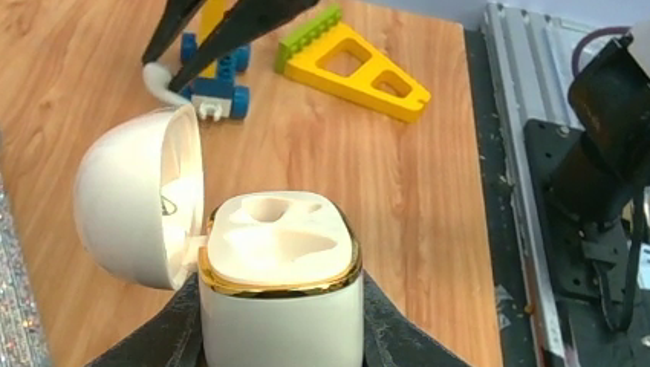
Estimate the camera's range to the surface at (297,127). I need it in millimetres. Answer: 573 millimetres
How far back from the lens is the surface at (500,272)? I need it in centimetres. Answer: 53.8 centimetres
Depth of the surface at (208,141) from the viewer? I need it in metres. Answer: 0.537 metres
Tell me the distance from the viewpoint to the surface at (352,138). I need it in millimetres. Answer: 581 millimetres
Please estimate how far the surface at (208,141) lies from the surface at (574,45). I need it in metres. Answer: 0.466 metres
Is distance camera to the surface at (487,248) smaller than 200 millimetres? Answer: no
